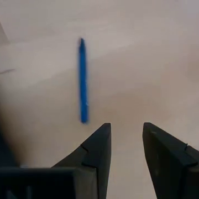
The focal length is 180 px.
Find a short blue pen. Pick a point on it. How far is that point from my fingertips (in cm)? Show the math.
Where the fingertips would meet: at (126, 132), depth ≈ 11.0 cm
Short blue pen: at (82, 80), depth ≈ 19.6 cm
Ahead = object depth - fingertip depth = 19.6 - 11.0 = 8.6 cm
Right of the fingertips ≈ -3.9 cm
Down from the fingertips ≈ -4.2 cm
Distance = sqrt(ahead^2 + right^2 + down^2) = sqrt(8.6^2 + (-3.9)^2 + (-4.2)^2) = 10.3 cm
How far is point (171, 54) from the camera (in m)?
0.208
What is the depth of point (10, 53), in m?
0.184
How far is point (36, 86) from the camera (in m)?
0.190
